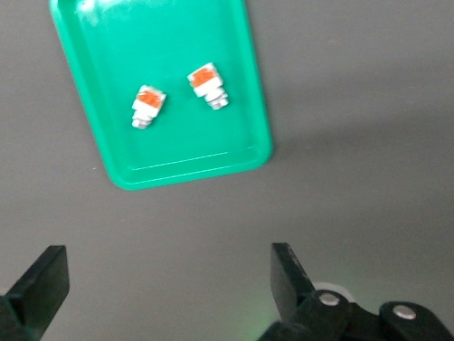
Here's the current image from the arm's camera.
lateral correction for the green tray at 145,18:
left 6.0 centimetres
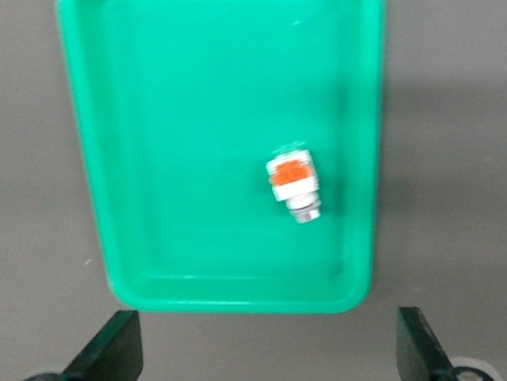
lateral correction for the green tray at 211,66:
left 6.9 centimetres
